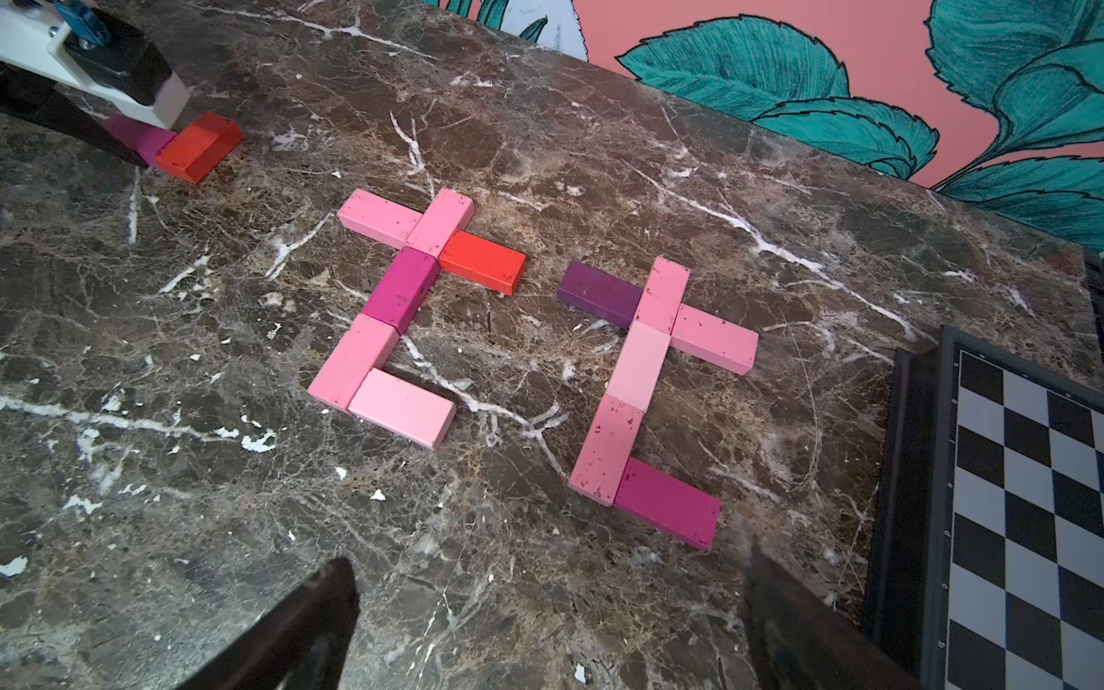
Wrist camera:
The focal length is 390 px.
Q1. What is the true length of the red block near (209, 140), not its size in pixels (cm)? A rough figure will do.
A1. about 6 centimeters

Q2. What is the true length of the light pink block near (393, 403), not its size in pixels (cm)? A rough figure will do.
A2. about 6 centimeters

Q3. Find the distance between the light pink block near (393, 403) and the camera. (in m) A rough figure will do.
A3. about 0.25 meters

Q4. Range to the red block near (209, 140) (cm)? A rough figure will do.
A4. about 32 centimeters

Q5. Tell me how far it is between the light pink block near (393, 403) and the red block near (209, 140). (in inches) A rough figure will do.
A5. about 11 inches

